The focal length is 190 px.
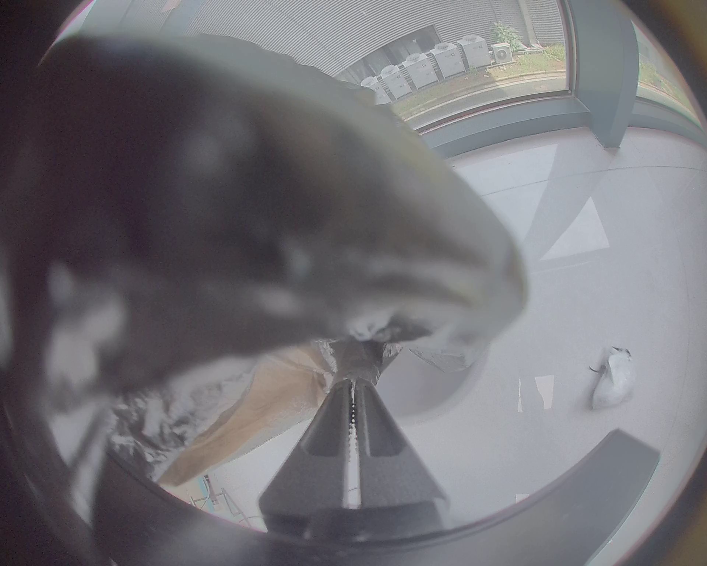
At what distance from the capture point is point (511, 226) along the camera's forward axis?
0.320 meters
